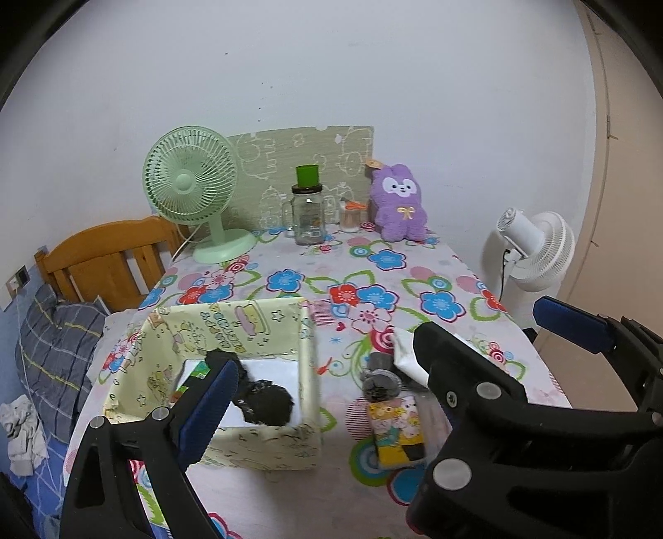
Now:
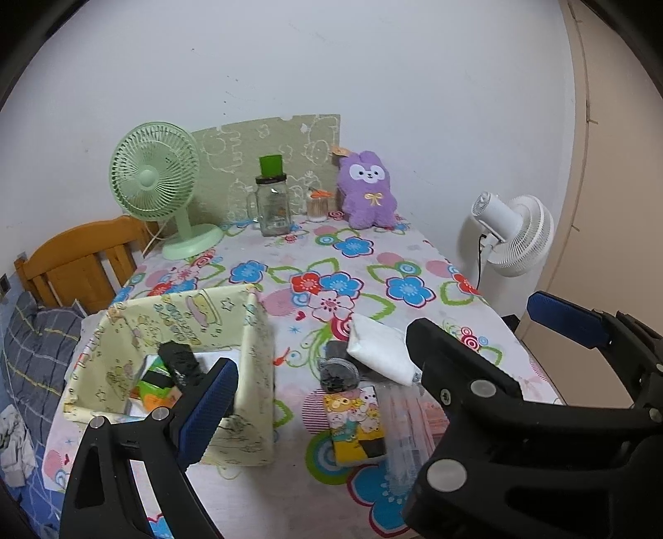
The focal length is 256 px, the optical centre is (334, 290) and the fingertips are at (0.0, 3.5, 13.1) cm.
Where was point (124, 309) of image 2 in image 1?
[167, 315]
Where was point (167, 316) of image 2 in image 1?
[213, 324]
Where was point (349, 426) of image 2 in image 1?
[393, 432]
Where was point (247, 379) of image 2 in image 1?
[310, 390]
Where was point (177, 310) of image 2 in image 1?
[224, 318]
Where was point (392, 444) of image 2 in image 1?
[430, 449]
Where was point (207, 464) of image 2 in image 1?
[253, 468]
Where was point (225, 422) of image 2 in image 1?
[293, 430]
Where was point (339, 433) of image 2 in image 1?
[383, 439]
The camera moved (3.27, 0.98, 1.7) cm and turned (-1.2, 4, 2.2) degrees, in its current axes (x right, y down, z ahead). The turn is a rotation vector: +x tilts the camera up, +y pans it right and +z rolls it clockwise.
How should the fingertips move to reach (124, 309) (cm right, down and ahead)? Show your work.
In image 1: (167, 315)
Lens distortion: too large to triangulate
Estimated depth: about 22.8 cm
Right of the camera: about -24.9 cm
Down from the camera: about 2.3 cm
From the fingertips = (right, down, depth) - fingertips = (-24.9, 2.3, 22.8) - (0.0, 3.5, 13.1) = (-24.9, -1.2, 9.7) cm
Between the fingers? no
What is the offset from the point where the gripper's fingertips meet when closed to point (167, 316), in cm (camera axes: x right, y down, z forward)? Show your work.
In image 1: (213, 324)
Lens distortion: too large to triangulate
Estimated depth: about 24.4 cm
Right of the camera: about -18.9 cm
Down from the camera: about 2.9 cm
From the fingertips = (right, down, depth) - fingertips = (-18.9, 2.9, 24.4) - (0.0, 3.5, 13.1) = (-18.9, -0.6, 11.3) cm
Between the fingers? no
